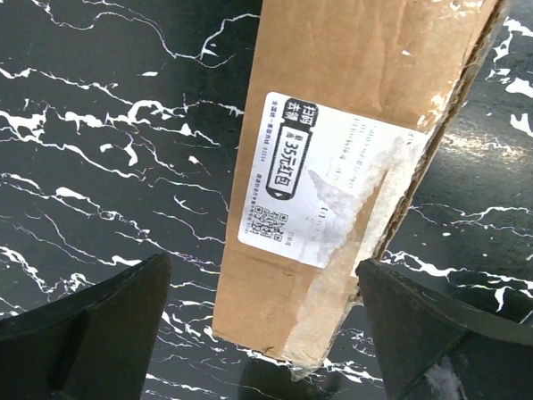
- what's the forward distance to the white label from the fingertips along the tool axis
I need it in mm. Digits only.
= 27
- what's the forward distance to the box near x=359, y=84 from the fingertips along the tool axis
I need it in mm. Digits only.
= 34
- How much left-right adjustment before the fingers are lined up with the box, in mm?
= right by 34
